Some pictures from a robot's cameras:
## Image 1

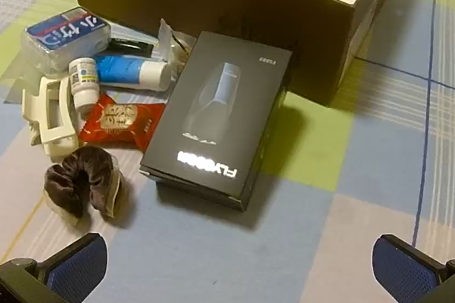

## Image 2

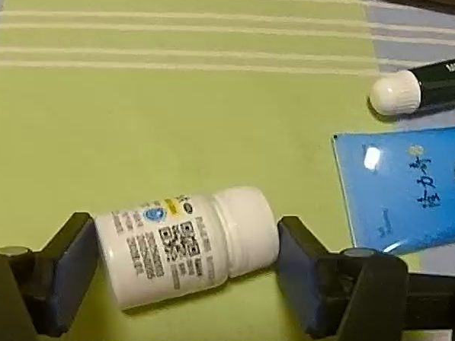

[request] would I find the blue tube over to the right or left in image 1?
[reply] Left.
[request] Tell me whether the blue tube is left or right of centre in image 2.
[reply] Right.
